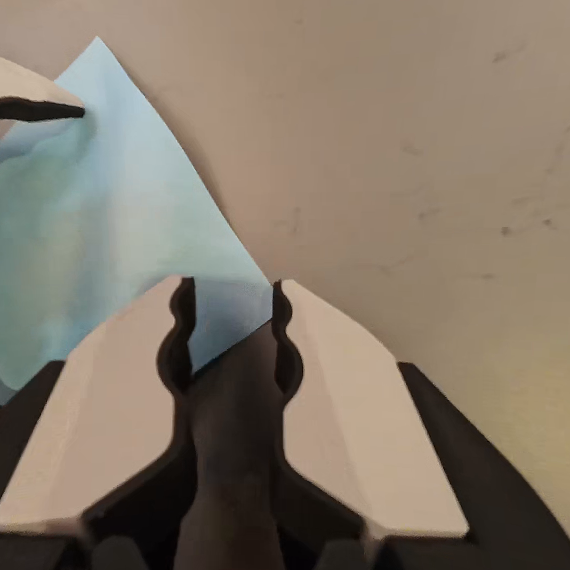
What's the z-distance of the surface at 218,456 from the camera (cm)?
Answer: 14.0 centimetres
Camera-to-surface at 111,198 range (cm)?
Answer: 17.0 centimetres
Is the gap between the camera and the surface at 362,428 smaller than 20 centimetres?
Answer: Yes
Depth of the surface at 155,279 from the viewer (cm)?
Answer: 15.8 centimetres
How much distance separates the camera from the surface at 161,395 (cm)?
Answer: 7.9 centimetres
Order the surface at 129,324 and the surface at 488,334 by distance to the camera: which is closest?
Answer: The surface at 129,324
